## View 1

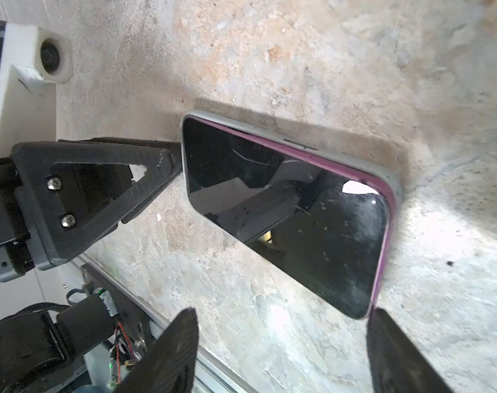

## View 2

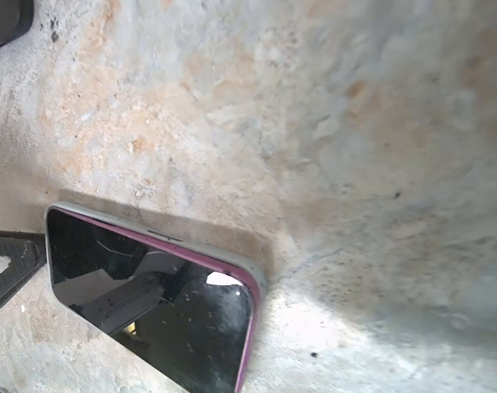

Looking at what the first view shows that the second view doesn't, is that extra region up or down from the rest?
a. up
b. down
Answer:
b. down
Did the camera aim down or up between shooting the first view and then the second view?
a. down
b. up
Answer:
b. up
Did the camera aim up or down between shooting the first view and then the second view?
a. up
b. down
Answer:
a. up
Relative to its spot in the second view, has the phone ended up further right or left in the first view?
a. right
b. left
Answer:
a. right
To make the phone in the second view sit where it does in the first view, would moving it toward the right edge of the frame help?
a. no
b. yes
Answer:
b. yes
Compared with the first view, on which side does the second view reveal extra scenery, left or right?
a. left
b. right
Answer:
b. right
